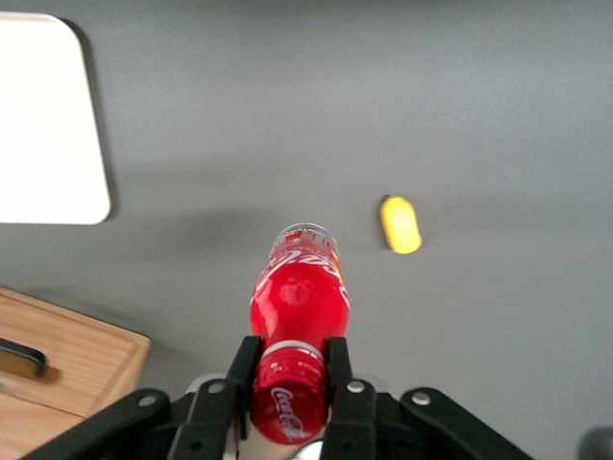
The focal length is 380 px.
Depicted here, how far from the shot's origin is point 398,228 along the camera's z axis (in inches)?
20.13

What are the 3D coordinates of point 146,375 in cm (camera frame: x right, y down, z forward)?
(-28.3, 25.8, 66.6)

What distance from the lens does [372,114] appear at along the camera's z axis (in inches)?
19.48

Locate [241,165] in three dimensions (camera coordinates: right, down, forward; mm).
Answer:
(-90, -89, 519)

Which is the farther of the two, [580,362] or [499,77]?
[580,362]

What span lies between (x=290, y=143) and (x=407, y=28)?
203 millimetres

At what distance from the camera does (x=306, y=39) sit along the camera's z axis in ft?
1.505

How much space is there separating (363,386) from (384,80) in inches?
17.67

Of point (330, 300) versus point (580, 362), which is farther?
point (580, 362)

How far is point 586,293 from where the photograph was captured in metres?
0.611

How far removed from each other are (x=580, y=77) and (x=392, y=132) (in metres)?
0.252

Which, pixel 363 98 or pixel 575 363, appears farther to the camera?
pixel 575 363

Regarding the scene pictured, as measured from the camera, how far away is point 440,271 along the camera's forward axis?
589 mm

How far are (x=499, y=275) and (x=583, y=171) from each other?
19.3cm

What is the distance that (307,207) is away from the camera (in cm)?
54.5

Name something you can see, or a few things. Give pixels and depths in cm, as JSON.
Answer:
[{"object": "coke bottle", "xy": [298, 298], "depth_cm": 16.1}, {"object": "cream-white tray", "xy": [44, 123], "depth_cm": 49.3}]

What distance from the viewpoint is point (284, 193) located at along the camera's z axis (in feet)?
1.759

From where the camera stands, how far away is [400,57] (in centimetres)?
46.8
